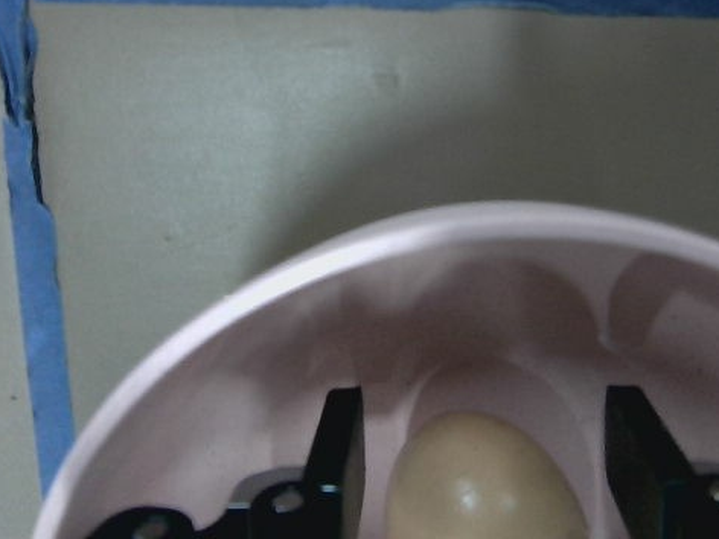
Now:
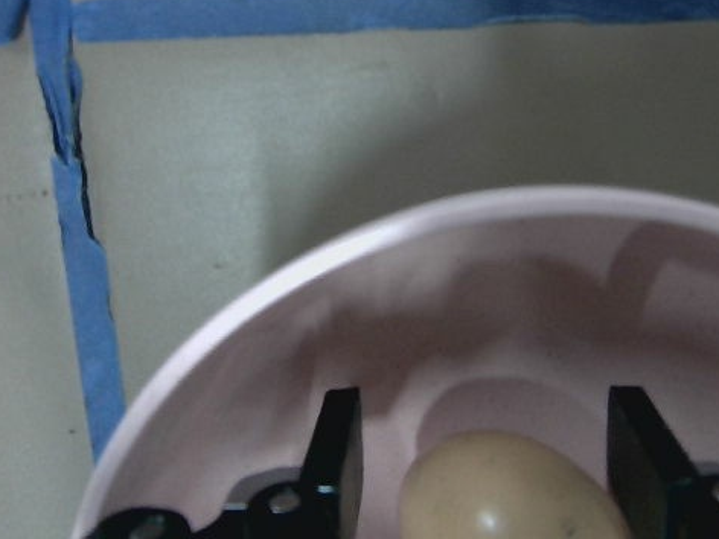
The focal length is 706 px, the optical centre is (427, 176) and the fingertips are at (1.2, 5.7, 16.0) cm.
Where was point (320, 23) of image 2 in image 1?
out of view
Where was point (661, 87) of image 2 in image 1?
[627, 84]
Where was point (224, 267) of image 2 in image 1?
[174, 240]
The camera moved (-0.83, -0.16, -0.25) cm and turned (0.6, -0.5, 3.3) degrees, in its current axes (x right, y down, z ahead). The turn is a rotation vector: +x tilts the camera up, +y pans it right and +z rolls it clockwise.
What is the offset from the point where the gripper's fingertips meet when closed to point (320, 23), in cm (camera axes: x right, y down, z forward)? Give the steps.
Match in image 1: out of view, so can't triangulate
Estimated depth: about 15.6 cm
Right of the camera = (x - centre x) * depth / focal length = (320 - 427) * 15.6 / 706 = -2.4 cm
Down from the camera = (y - centre y) * depth / focal length = (23 - 176) * 15.6 / 706 = -3.4 cm
From the fingertips = (right, down, depth) - fingertips = (-2.4, -3.4, 15.6) - (1.2, 5.7, 16.0) = (-3.6, -9.1, -0.4) cm
Would the fingertips close on that exact spot? no
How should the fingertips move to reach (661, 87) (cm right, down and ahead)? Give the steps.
Match in image 1: (627, 84)
Lens distortion: small
Without the rotation = (627, 84) rotated by (-0.6, 0.5, -3.3) degrees = (628, 80)
Disparity in x = 628 - 661 = -33 px
Pixels from centre = 628 - 427 = 201 px
Depth = (focal length * move right - pixels from centre * move ahead) / disparity = (706 * (-0.83) - 201 * (-0.25)) / (-33) = (-585.98 - (-50.25)) / (-33) = -535.73 / (-33) = 16.2 cm
Right of the camera = (x - centre x) * depth / focal length = (661 - 427) * 16.2 / 706 = 5.4 cm
Down from the camera = (y - centre y) * depth / focal length = (87 - 176) * 16.2 / 706 = -2.0 cm
From the fingertips = (right, down, depth) - fingertips = (5.4, -2.0, 16.2) - (1.2, 5.7, 16.0) = (4.2, -7.7, 0.2) cm
Would the fingertips close on that exact spot? no
